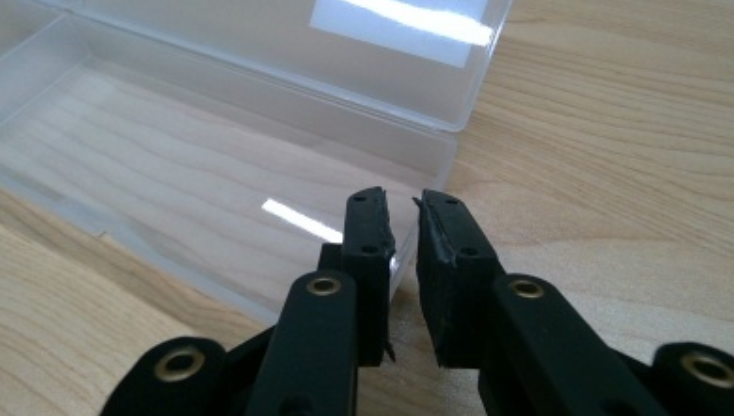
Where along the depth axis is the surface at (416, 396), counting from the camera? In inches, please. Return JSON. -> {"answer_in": 4.1}
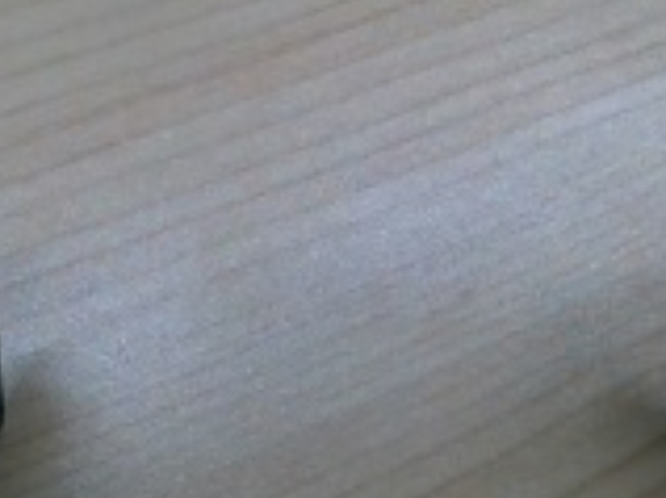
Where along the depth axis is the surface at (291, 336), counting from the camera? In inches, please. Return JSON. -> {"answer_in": 4.2}
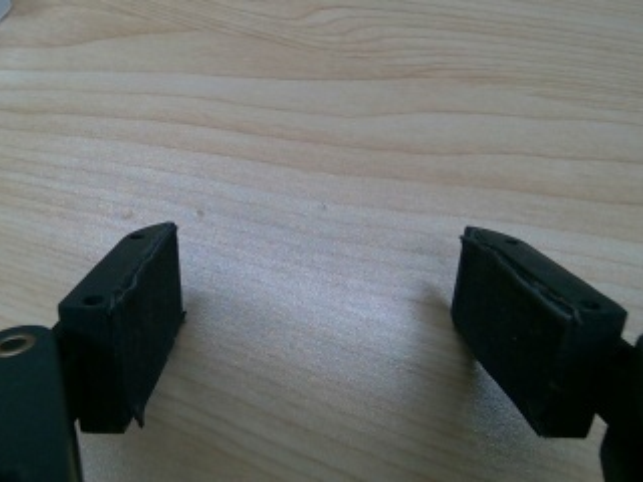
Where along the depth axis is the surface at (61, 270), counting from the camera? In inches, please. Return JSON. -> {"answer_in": 4.2}
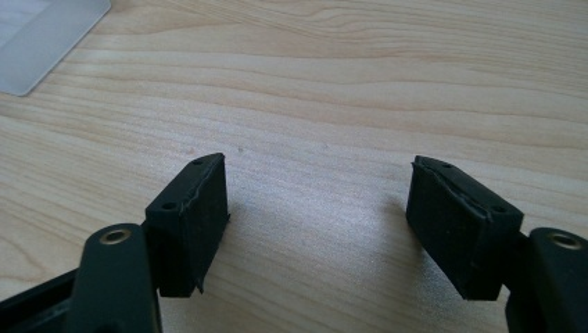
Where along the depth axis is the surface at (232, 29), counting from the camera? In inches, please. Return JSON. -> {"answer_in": 6.0}
